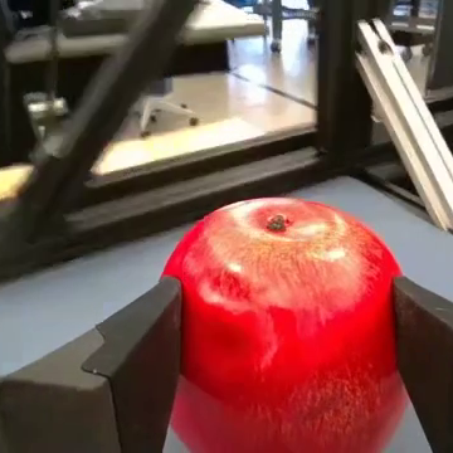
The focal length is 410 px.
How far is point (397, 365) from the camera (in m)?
0.096
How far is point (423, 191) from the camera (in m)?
0.248
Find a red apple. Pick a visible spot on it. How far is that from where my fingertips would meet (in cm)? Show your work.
Where the fingertips would meet: pixel (285, 302), depth ≈ 11.0 cm
Red apple: pixel (285, 269), depth ≈ 9.3 cm
Ahead = object depth − fingertip depth = 9.3 − 11.0 = -1.7 cm
Right of the fingertips ≈ -0.2 cm
Down from the fingertips ≈ -1.0 cm
Total distance = √(ahead² + right² + down²) = √((-1.7)² + (-0.2)² + (-1.0)²) = 2.0 cm
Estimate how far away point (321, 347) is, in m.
0.086
